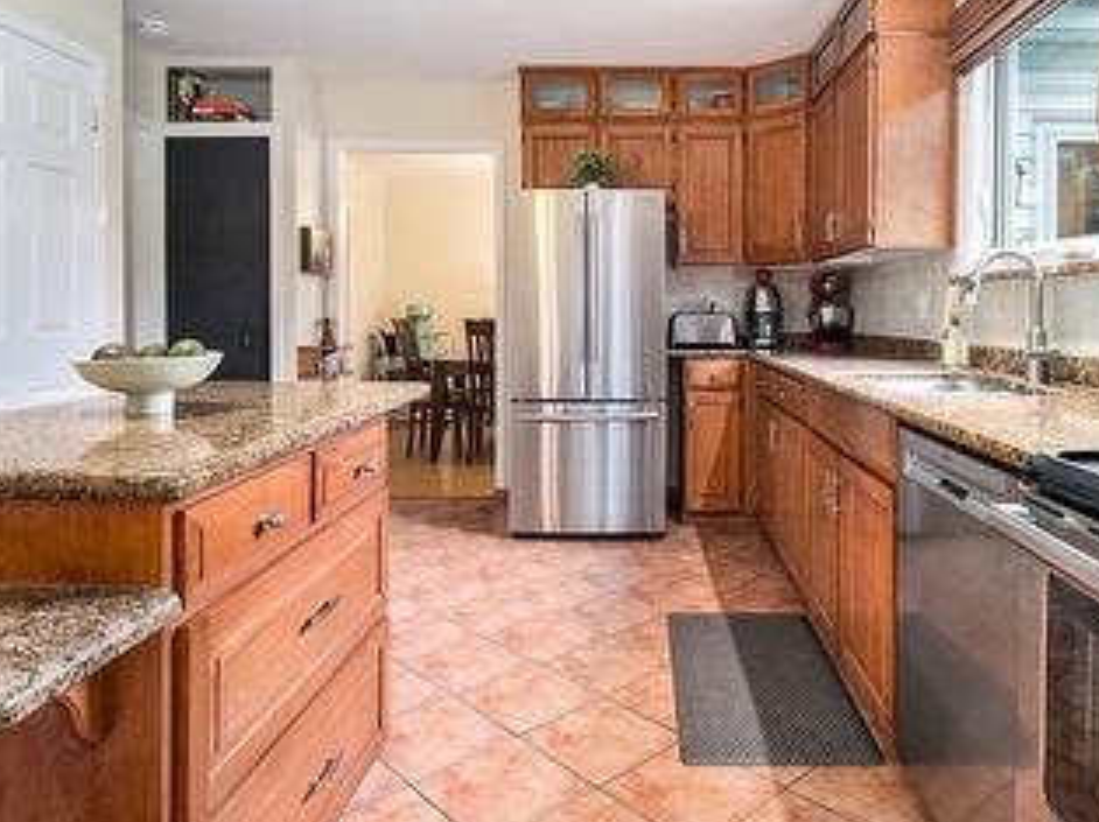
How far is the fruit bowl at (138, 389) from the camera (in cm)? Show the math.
Edges: (73, 366), (222, 358)
Real span ≈ 28.1 cm
Span in the image = √((222 − 73)² + (366 − 358)²) = 149 px
Focal length ≈ 830 px
Depth = focal length × real span / span in the image = 830 × 28.1 / 149 = 156.5 cm
